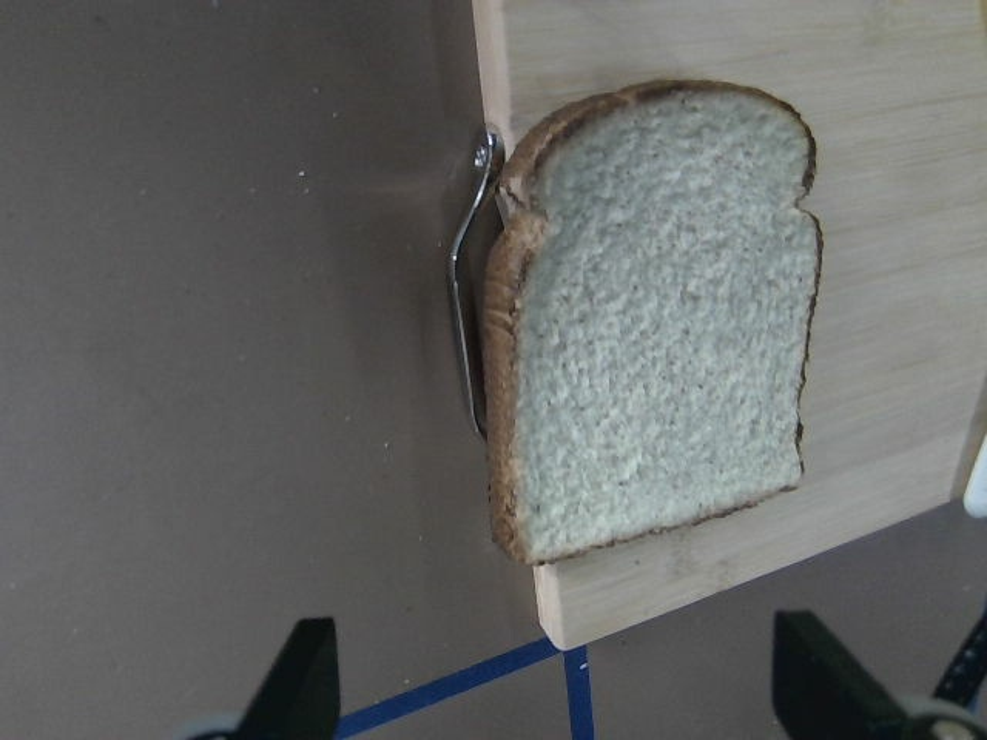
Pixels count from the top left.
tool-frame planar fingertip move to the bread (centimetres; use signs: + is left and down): -3.1, -7.7
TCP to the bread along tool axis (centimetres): 4.7
